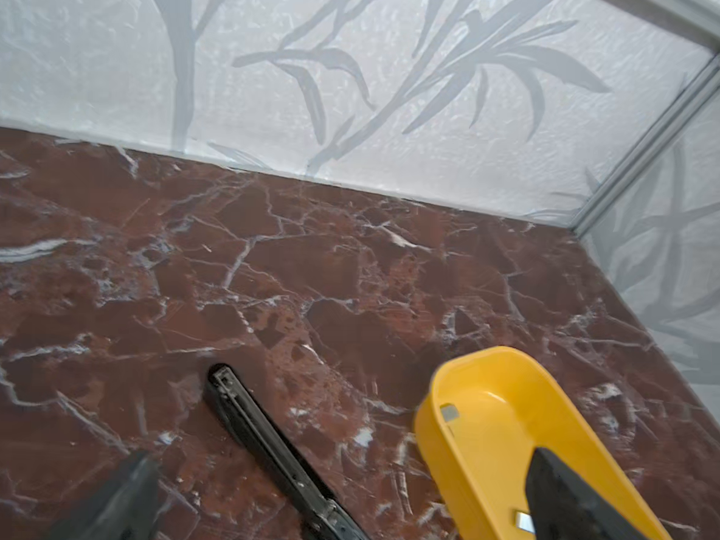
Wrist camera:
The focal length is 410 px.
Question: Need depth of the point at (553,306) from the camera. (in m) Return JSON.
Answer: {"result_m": 0.664}

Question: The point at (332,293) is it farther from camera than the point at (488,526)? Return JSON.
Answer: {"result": true}

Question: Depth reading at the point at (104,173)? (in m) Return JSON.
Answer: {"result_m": 0.479}

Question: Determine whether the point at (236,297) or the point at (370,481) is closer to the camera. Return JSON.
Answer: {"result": "point at (370,481)"}

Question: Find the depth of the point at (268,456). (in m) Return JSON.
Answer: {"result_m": 0.331}

